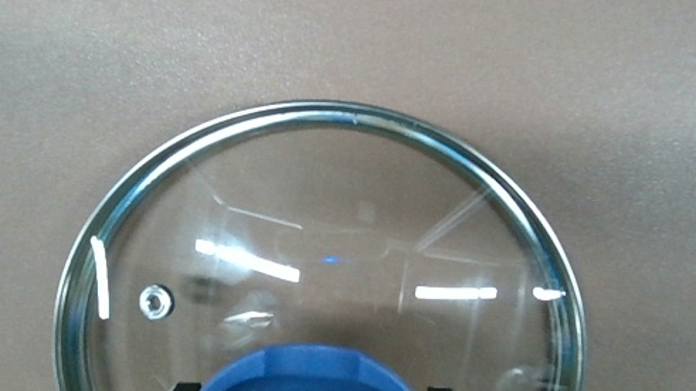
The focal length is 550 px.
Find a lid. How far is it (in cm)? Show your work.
Pixel: (335, 224)
Endpoints: (65, 266), (579, 298)
Span in pixels = sqrt((579 - 65)^2 + (298 - 266)^2) = 515 px
Real span ≈ 16.8 cm
Depth = focal length * real span / span in pixels = 550 * 16.8 / 515 = 17.9 cm
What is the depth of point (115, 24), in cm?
17.1
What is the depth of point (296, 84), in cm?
17.2
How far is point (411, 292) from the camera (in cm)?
18.2
